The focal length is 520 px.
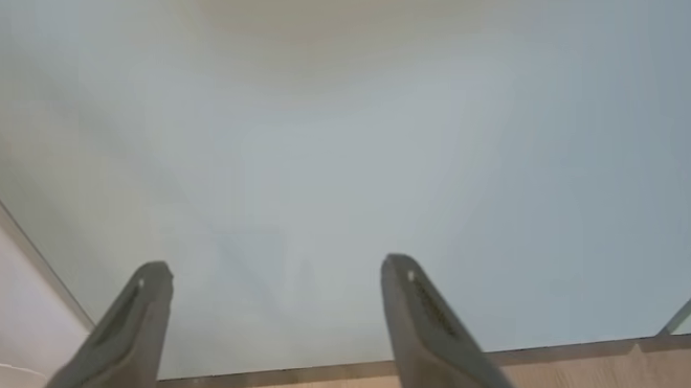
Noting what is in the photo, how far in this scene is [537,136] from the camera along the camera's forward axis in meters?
0.244

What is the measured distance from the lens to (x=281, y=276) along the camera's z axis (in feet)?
0.955

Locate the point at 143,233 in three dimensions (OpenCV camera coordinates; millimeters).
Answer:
(-98, 20, 239)

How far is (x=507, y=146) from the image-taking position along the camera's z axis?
0.805ft

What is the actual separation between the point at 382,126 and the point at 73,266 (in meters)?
0.170

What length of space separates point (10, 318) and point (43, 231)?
0.291ft

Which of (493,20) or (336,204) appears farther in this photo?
(336,204)

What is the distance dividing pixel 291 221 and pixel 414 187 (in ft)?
0.202

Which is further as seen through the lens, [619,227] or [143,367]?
[619,227]

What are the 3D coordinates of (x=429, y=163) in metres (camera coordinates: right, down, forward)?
(0.038, -0.013, 0.243)

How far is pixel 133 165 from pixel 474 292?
0.782 feet

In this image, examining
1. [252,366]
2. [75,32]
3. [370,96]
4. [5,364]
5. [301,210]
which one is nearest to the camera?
[75,32]

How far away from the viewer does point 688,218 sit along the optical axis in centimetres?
32.6

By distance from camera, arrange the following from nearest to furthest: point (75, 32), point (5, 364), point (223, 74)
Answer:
point (75, 32)
point (223, 74)
point (5, 364)

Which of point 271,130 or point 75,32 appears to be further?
point 271,130

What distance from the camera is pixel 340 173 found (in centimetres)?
23.5

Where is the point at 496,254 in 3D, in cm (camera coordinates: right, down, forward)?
(8.8, 3.7, 31.8)

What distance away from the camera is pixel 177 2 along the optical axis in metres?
0.159

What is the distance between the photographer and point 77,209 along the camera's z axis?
0.218 meters

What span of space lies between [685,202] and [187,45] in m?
0.288

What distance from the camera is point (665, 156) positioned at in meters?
0.275

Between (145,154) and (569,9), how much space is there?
0.169m

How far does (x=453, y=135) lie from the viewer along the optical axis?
0.232 m
